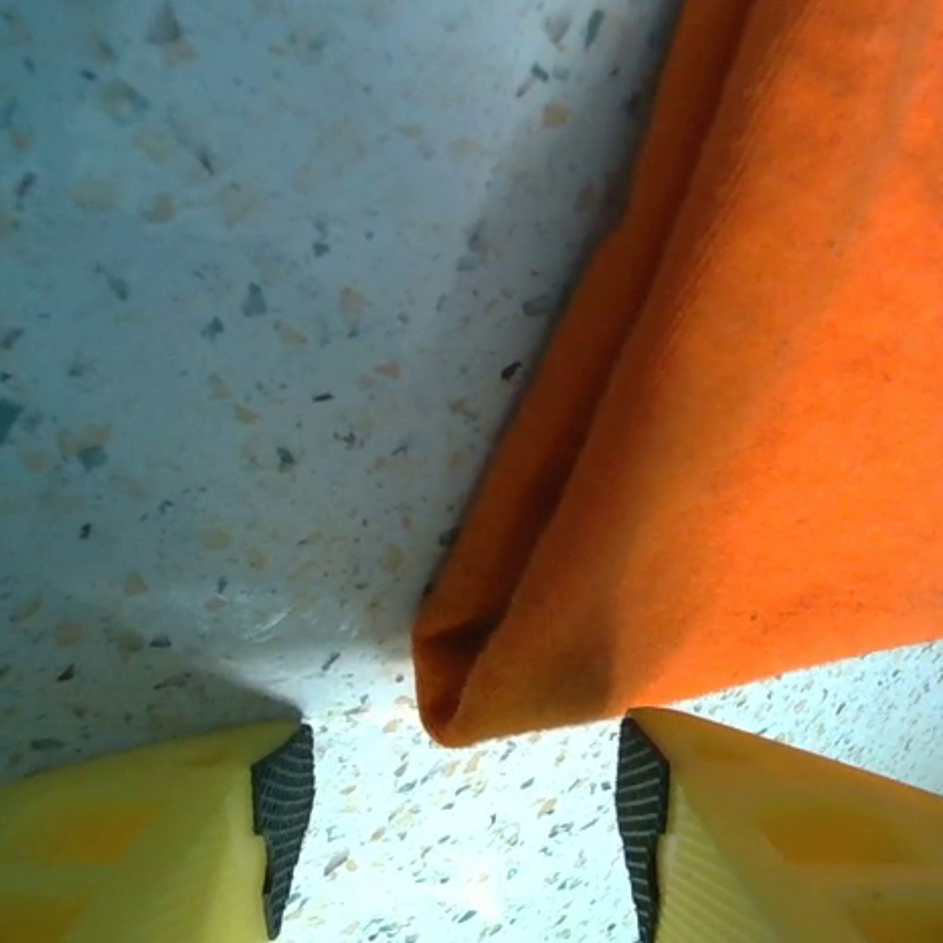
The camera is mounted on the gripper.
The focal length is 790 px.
Tell me which way, left or right, the TCP should go for the cloth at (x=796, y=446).
Options: left | right
right
Would moving the gripper 60 millimetres in its pointing direction leave it still before the cloth?
Options: No | Yes
No
Looking at the wrist feed, should the fingers be moved up or down to point at the cloth?
Options: down | up
up
